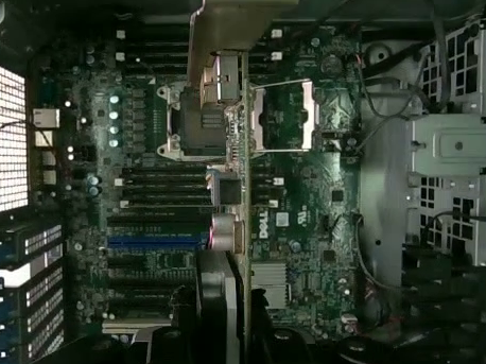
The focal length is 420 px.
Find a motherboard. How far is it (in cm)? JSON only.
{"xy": [143, 160], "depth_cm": 40.8}
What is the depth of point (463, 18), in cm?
37.0
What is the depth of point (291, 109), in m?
0.405
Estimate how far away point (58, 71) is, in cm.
40.4
